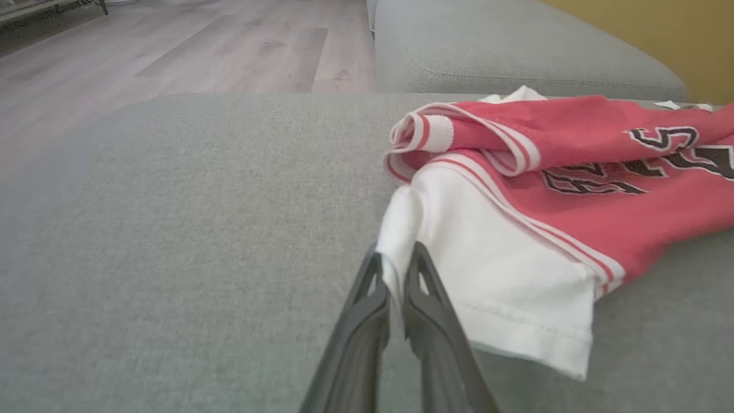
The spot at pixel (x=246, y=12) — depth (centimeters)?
about 247.2 centimeters
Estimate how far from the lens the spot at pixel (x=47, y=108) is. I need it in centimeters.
about 122.0 centimeters
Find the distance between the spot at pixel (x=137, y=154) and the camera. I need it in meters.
about 0.278 meters
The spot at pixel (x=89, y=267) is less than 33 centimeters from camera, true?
yes
